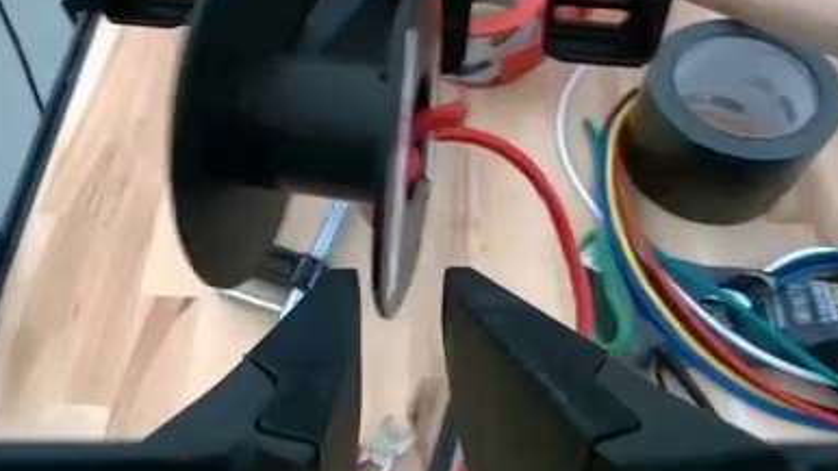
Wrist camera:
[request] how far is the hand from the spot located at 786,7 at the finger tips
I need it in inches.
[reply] Approximately 15.3 inches
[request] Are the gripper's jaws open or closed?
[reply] Open
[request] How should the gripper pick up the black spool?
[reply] Grip the rim of one flange
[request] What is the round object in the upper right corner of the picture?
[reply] A roll of black tape
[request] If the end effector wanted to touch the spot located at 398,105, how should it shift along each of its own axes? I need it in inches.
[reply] 0.1 inches to the right / 1.0 inches up / 1.2 inches forward
